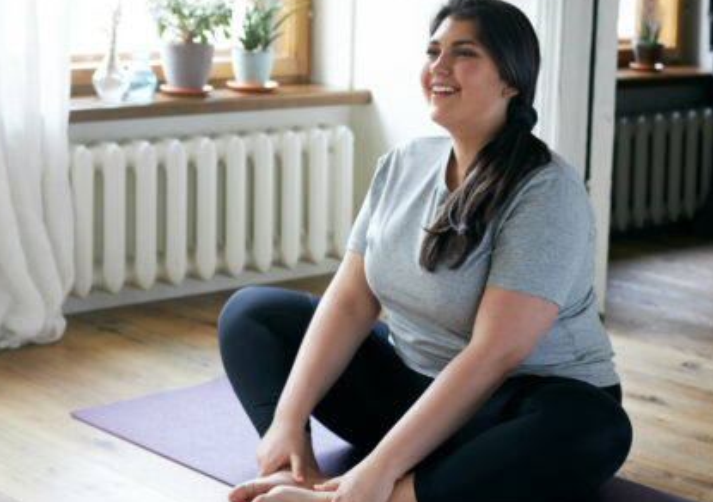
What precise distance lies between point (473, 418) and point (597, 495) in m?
0.31

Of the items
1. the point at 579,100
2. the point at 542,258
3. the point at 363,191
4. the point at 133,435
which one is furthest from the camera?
the point at 363,191

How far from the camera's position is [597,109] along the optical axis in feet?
11.9

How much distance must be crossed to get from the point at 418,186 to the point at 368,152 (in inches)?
74.4

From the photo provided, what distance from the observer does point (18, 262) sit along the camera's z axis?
323 centimetres

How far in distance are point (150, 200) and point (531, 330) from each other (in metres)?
1.76

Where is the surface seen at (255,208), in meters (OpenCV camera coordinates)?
(-0.29, -0.12, 3.90)

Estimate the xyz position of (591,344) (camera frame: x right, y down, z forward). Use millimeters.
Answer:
(381, 151, 2242)

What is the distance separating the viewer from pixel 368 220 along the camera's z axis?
238 centimetres

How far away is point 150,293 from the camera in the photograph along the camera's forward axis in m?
3.80

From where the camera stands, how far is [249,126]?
13.1ft

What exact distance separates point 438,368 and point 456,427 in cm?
18

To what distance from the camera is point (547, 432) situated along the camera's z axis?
6.78 feet

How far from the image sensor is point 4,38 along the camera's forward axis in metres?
3.19

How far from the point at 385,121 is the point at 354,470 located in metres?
2.10

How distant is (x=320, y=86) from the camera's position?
4204mm

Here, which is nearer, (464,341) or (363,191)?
(464,341)

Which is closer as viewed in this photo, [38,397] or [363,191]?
[38,397]

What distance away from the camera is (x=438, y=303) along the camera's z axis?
2201 millimetres

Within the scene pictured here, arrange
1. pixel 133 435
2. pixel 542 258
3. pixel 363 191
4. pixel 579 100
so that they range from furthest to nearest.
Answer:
pixel 363 191, pixel 579 100, pixel 133 435, pixel 542 258

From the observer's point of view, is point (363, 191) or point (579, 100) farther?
point (363, 191)

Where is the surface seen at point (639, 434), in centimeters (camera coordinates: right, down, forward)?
(56, 36, 274)

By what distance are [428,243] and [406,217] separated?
0.10 metres
